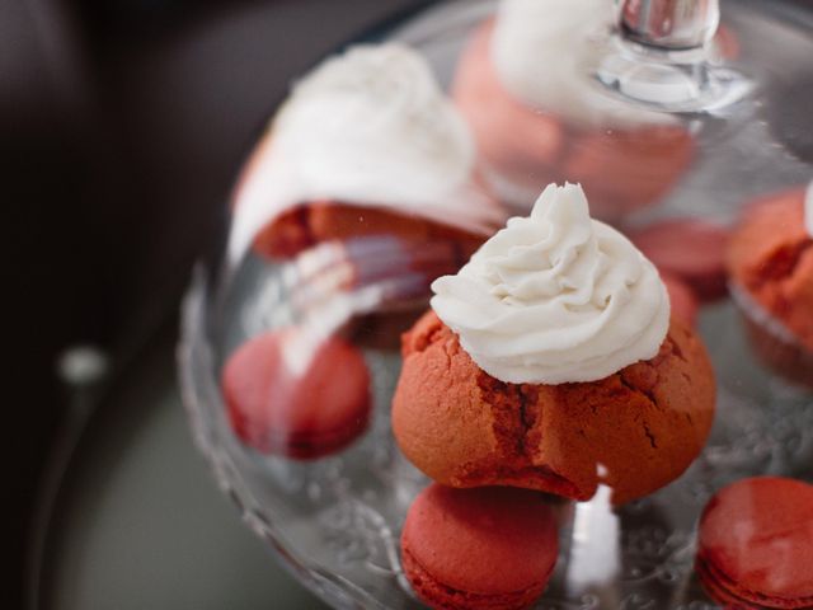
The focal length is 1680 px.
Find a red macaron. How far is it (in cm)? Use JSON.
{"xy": [296, 394], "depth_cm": 45.4}
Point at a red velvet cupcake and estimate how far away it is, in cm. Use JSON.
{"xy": [362, 162], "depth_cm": 46.1}
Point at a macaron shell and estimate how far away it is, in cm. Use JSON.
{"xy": [483, 539], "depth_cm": 40.3}
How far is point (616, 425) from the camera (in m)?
0.396
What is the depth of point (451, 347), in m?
0.399
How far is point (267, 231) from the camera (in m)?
0.480
